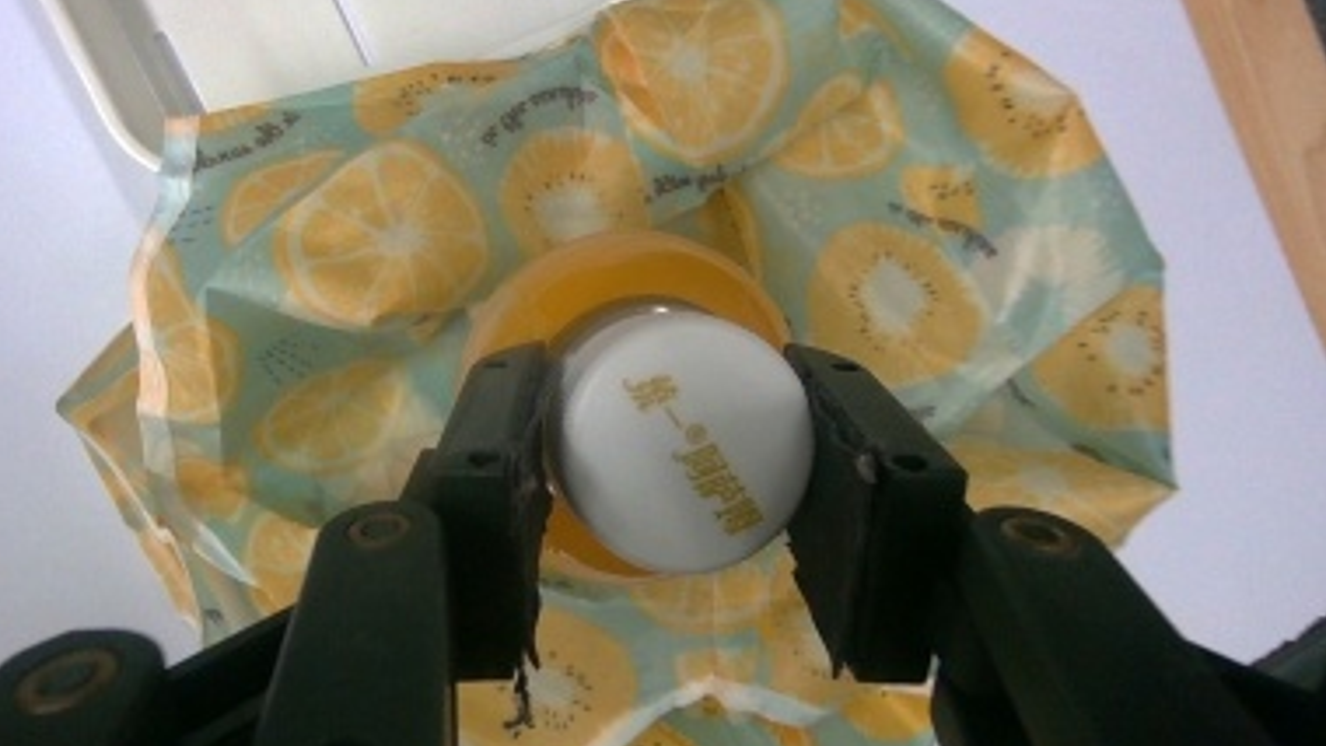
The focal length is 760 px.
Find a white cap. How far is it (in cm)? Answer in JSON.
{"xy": [683, 436], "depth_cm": 9.3}
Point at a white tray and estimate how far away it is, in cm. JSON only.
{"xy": [194, 33], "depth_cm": 23.5}
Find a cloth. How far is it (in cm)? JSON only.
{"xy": [781, 113], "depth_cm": 20.3}
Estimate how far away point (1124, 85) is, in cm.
28.3
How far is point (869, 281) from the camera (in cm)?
20.7
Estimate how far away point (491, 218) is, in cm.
18.3
